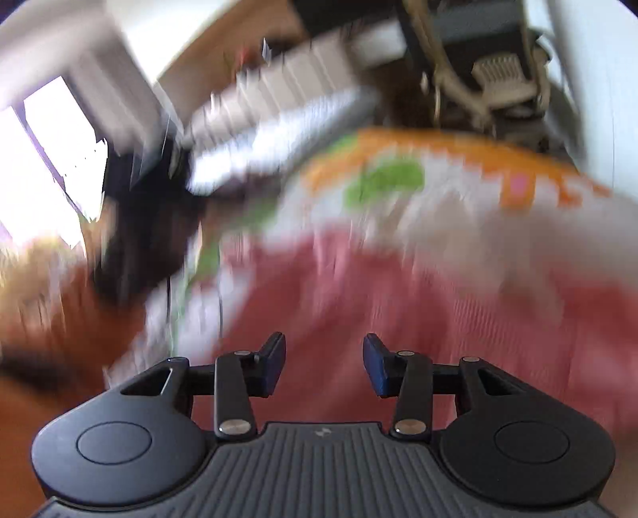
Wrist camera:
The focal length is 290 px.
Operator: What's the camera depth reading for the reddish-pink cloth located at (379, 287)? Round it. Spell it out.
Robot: twenty-five centimetres
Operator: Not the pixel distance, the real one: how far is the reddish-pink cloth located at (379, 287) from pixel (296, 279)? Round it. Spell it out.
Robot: ten centimetres
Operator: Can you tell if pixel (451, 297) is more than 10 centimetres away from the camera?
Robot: yep
